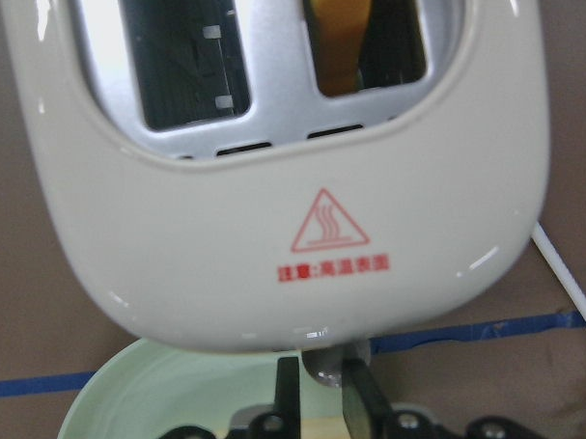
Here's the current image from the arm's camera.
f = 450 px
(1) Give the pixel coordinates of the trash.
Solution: This photo doesn't show any trash.
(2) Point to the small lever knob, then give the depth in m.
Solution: (323, 363), 0.163 metres
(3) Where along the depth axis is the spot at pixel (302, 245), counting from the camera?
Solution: 0.102 metres from the camera.
